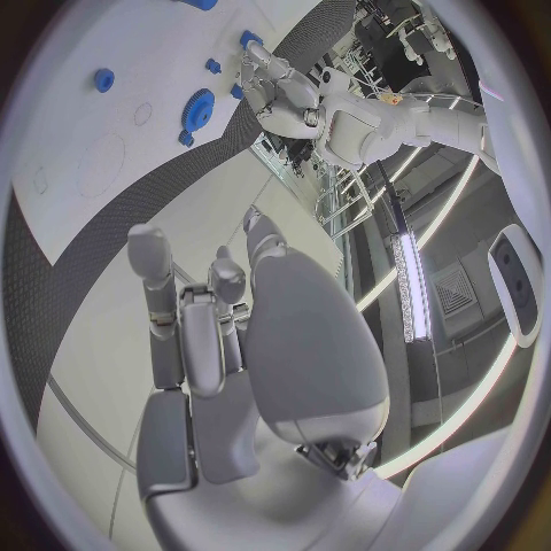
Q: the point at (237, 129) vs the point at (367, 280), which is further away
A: the point at (367, 280)
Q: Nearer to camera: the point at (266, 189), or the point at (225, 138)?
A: the point at (225, 138)
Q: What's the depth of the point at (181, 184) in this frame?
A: around 0.35 meters
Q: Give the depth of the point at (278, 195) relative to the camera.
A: around 1.37 meters
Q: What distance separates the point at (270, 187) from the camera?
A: around 1.33 meters
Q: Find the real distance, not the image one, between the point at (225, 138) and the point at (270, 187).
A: around 1.00 meters
